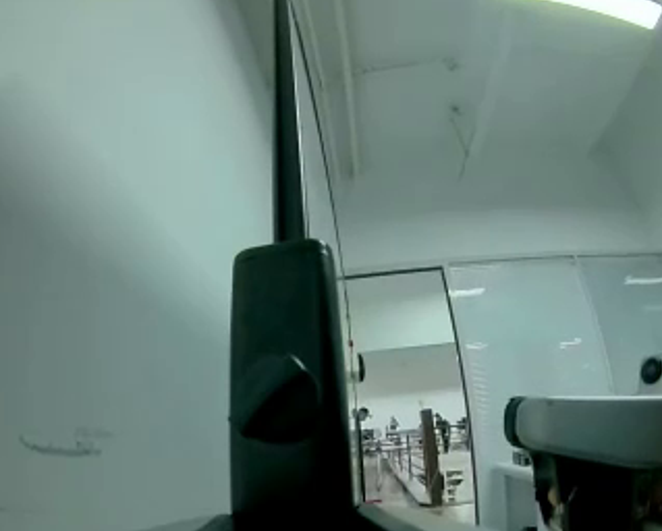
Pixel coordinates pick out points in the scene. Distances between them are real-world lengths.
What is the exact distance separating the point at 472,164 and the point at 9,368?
10.381 feet

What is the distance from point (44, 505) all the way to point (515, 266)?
2.92m

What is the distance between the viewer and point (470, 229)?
2.68 metres

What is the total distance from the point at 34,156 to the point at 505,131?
10.817 feet

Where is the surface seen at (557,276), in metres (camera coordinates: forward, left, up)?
(2.393, -1.882, -0.002)

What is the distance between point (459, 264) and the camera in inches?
97.54

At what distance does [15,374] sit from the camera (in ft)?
0.75

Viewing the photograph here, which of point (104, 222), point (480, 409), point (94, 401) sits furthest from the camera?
point (480, 409)

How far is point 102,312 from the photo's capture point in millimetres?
395

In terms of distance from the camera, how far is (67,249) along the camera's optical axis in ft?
1.15

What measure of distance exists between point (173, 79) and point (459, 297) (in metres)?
2.23

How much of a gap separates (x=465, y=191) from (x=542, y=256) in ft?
2.86

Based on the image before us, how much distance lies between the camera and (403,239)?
2663 mm

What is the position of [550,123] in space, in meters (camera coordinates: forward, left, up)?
(2.628, -1.982, 1.392)

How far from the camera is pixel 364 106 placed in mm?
2499

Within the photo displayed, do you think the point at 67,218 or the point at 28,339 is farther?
the point at 67,218

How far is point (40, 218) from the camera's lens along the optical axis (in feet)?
1.02

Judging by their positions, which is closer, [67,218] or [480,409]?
[67,218]

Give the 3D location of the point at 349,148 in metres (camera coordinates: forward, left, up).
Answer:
(2.798, -0.168, 1.026)

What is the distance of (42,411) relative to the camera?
24.7 centimetres

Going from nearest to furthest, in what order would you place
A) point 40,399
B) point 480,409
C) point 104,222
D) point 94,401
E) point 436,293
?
point 40,399, point 94,401, point 104,222, point 480,409, point 436,293

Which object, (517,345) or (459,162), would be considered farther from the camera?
(459,162)

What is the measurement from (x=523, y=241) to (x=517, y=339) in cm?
90.1
